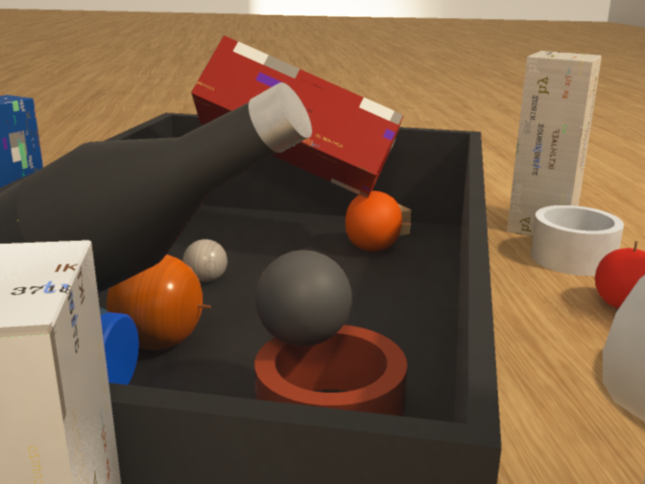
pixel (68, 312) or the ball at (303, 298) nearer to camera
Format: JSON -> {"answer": "pixel (68, 312)"}
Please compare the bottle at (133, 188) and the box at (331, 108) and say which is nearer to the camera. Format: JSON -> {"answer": "bottle"}
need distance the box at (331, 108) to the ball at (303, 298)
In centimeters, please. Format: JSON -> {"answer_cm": 30.0}
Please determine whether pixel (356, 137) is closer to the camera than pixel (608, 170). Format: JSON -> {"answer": true}
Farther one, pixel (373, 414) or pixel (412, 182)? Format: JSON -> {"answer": "pixel (412, 182)"}
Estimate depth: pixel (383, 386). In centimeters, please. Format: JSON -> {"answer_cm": 43.5}
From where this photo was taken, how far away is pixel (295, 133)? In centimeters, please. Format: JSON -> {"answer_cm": 33.2}
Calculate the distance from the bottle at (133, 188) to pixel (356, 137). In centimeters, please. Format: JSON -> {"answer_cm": 36.6}
